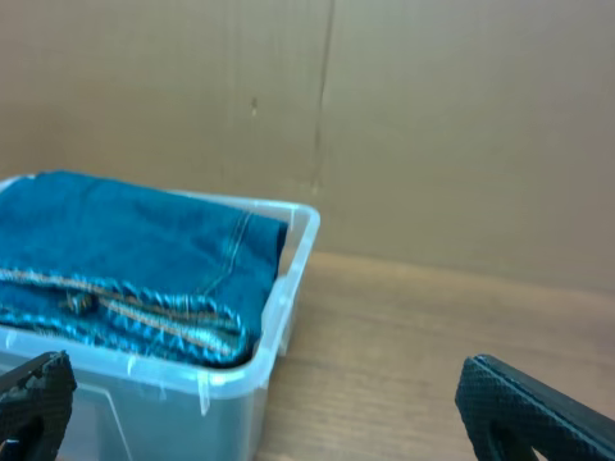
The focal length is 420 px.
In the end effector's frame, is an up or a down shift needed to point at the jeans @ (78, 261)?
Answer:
Shift down.
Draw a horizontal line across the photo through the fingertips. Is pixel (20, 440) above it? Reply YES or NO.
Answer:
NO.
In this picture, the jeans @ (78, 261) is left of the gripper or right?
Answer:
It's left for the jeans @ (78, 261).
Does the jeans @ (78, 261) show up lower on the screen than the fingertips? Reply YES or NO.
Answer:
NO.
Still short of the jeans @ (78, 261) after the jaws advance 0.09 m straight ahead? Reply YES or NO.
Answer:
YES
